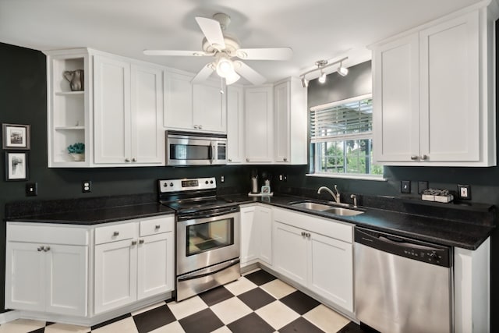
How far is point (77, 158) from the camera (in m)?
2.42
